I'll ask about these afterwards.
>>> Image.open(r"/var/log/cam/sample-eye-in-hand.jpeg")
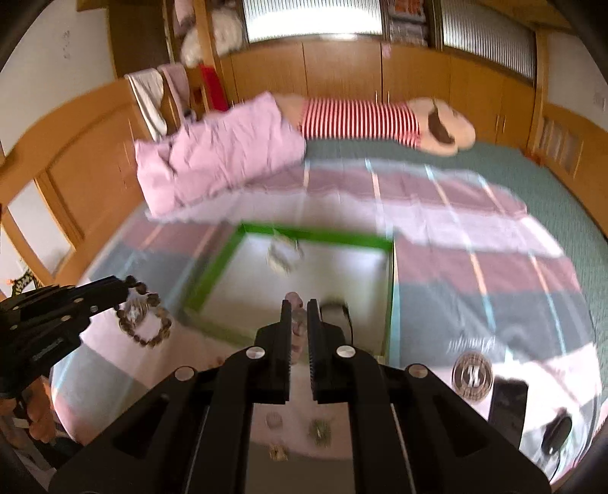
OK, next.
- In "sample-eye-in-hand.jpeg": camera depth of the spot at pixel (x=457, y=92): 0.83m
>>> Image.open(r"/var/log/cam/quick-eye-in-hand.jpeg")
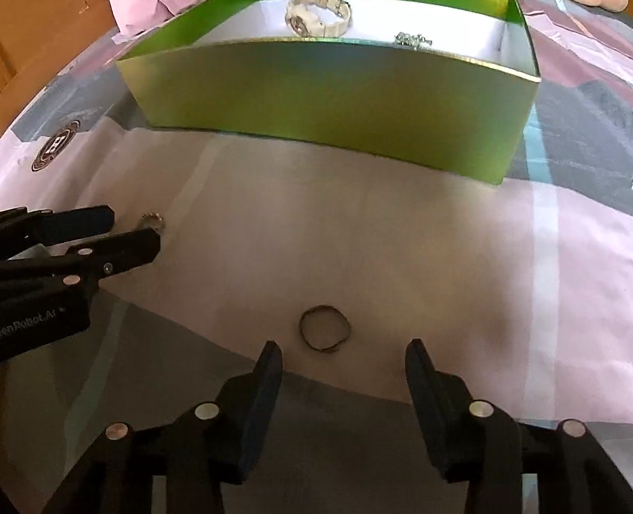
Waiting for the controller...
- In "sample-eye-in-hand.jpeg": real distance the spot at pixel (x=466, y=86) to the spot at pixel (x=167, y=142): 1.45m
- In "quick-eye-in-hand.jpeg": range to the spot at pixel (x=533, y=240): 0.14m
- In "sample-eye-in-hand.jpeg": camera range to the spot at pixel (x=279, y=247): 0.42m
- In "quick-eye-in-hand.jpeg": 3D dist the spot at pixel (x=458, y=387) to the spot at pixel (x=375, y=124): 0.14m
